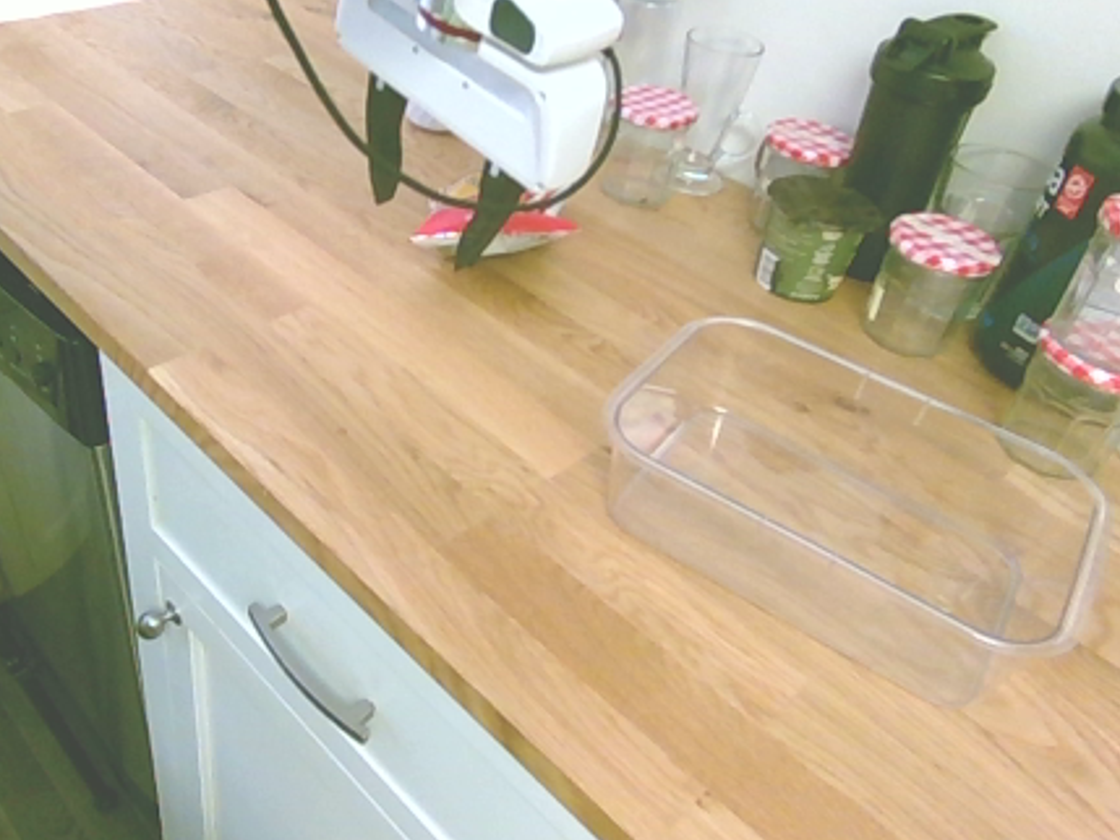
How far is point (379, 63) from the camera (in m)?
0.642
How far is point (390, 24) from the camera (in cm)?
62.1
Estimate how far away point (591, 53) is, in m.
0.544
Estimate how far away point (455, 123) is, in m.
0.612
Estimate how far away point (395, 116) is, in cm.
66.8
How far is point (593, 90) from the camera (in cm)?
55.8
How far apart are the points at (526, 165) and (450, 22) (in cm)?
9.0
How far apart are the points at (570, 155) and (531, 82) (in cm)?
5.0
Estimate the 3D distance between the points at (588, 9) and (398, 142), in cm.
18.5
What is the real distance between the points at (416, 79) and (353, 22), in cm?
6.4
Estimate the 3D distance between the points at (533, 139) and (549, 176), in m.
0.022
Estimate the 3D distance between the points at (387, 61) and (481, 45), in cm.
9.7
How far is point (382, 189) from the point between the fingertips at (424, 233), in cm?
4.3
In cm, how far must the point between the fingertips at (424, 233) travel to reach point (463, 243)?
5.2
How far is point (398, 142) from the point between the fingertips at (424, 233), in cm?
6.4
